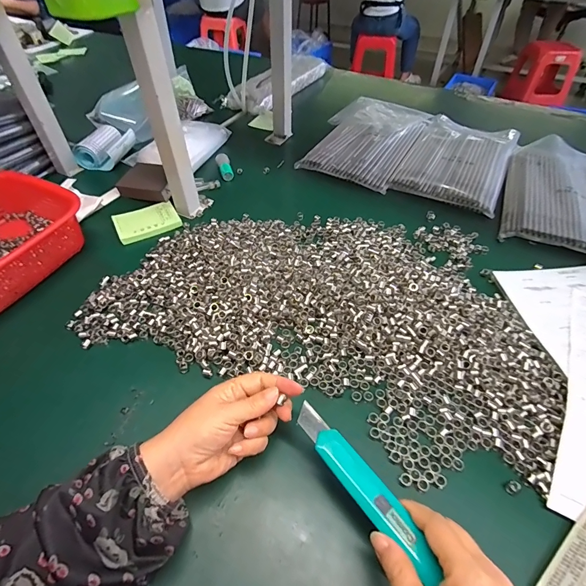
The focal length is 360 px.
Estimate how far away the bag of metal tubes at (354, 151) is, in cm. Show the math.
Edge pixels: (294, 166), (432, 115)
Actual size ~ 30.8 cm
Size in pixels = sqrt((432 - 294)**2 + (166 - 115)**2) = 147 px
Distance = focal length * actual size / size in pixels = 360 * 30.8 / 147 = 75.4 cm
